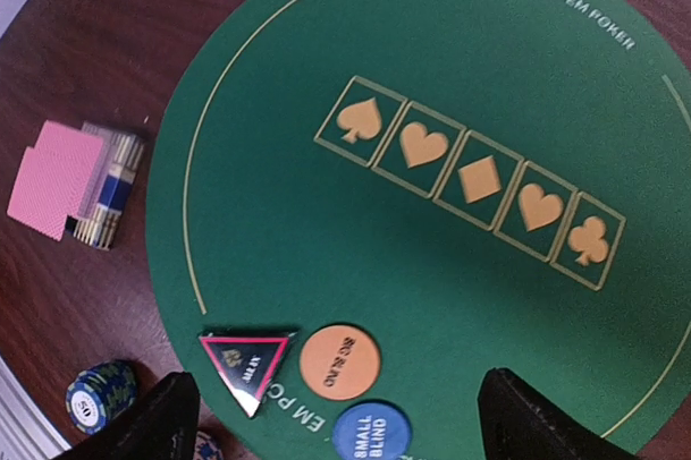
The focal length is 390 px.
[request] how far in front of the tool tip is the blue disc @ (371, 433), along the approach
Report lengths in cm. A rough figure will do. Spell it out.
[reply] Seven centimetres
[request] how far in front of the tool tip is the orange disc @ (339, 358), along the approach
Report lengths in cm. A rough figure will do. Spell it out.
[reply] Ten centimetres
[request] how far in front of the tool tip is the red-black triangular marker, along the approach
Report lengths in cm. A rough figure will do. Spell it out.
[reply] Ten centimetres
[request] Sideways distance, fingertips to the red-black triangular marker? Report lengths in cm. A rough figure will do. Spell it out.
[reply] Six centimetres to the left
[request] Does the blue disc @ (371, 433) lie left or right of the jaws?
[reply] Right
